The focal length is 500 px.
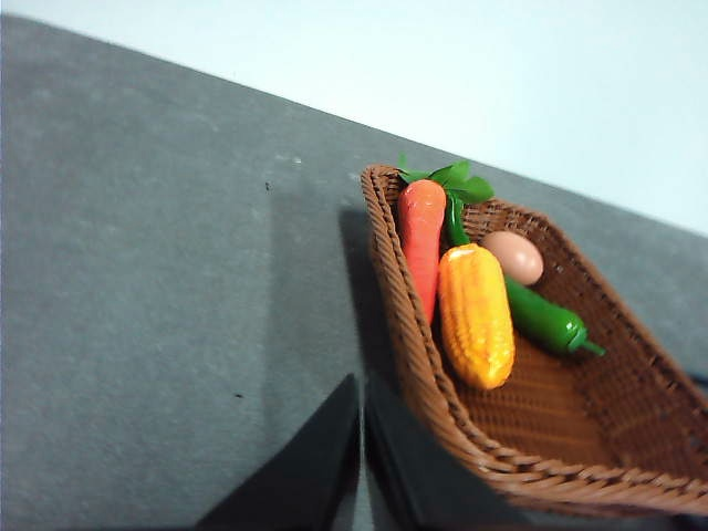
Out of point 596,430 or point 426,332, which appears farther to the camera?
point 596,430

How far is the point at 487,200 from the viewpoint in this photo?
0.464 metres

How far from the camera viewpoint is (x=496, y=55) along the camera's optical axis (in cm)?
71.7

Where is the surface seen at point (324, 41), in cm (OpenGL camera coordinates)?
(-5.1, 30.4, -68.1)

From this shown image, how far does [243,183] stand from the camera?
1.518 feet

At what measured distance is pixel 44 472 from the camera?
20.1cm

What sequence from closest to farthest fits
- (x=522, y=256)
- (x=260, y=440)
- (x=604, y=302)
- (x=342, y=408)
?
(x=342, y=408)
(x=260, y=440)
(x=604, y=302)
(x=522, y=256)

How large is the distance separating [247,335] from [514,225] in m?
0.288

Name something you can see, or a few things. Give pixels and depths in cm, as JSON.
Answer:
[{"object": "red-orange carrot", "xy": [420, 238], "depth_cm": 37.2}, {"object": "green pepper", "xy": [544, 318], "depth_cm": 36.9}, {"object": "corn", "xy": [476, 315], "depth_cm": 30.6}, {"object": "beige egg", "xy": [513, 257], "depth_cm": 42.8}, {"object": "dark-brown wicker basket", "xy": [575, 426], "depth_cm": 32.5}]

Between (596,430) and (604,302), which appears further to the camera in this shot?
(604,302)

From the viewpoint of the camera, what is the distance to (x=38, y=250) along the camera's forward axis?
0.301 metres

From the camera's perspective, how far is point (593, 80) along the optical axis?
753mm

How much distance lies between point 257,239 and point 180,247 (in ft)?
0.202

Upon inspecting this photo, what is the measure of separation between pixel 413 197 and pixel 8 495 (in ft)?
1.013

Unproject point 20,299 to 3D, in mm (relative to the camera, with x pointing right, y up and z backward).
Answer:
(-181, -18, -267)

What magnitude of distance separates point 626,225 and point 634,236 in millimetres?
38

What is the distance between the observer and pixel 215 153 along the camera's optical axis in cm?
49.2

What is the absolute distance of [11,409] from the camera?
0.217m
